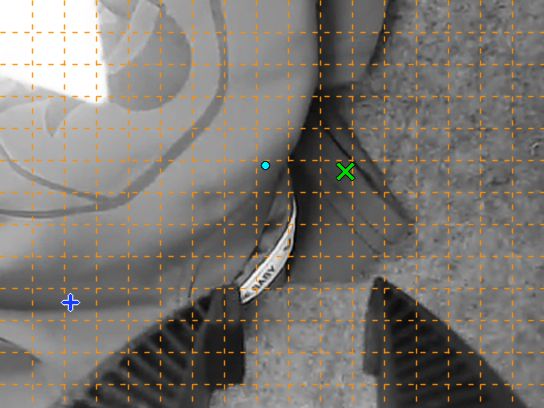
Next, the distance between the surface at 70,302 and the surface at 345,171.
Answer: ~11.9cm
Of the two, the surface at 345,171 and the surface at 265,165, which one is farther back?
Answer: The surface at 345,171, it's more distant.
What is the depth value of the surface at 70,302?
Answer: Its depth is about 25.0cm.
